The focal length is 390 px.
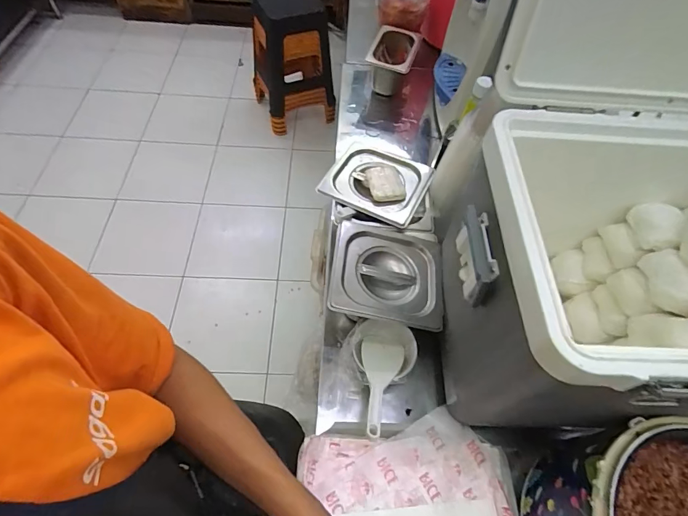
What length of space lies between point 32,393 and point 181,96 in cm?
266.8

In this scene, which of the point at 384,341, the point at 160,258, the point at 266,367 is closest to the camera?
the point at 384,341

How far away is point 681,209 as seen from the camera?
1.808 ft

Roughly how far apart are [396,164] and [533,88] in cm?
32.3

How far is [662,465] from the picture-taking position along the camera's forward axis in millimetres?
435

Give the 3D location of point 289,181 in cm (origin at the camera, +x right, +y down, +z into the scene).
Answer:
(-29.6, -41.3, 209.6)

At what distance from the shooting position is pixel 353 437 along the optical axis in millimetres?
576

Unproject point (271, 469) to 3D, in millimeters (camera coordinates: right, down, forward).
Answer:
(-71, 207, 378)

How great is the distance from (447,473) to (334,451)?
0.17 meters

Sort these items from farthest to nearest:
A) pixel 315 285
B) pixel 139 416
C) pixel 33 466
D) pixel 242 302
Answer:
pixel 242 302, pixel 315 285, pixel 139 416, pixel 33 466

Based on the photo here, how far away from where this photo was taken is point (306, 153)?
214.8 cm

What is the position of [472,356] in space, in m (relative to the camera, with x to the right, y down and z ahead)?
(0.179, 0.139, 0.541)

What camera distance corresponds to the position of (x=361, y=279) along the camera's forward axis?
60.8 cm

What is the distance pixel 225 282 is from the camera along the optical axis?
1726 mm

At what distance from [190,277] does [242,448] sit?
4.801 feet

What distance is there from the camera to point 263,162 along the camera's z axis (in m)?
2.18

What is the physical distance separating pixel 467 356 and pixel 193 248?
62.36 inches

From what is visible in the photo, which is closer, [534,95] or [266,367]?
[534,95]

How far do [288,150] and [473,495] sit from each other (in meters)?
1.97

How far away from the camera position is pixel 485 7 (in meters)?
0.72

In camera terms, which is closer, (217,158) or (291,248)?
(291,248)

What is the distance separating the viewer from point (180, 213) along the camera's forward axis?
1927 millimetres

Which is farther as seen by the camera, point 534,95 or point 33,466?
point 534,95
